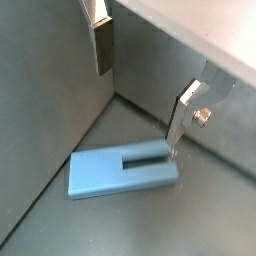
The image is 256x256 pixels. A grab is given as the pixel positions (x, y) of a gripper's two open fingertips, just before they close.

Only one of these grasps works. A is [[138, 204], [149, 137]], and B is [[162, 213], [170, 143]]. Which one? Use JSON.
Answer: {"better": "A", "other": "off_balance"}

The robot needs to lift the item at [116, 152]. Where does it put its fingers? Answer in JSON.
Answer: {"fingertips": [[120, 143], [126, 203]]}

